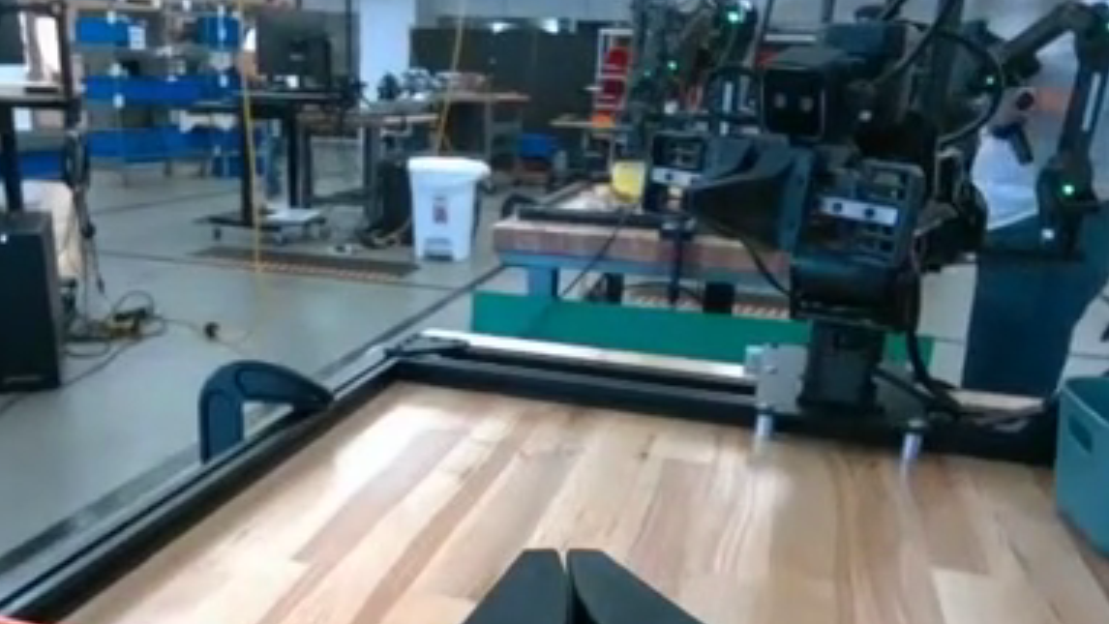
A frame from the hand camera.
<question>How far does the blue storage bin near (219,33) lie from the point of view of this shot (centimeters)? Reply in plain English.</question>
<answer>From the lens, the blue storage bin near (219,33) is about 529.2 cm away.</answer>
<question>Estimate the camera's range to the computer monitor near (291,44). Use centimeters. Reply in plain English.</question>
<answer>The computer monitor near (291,44) appears at a camera distance of 526.3 cm.</answer>
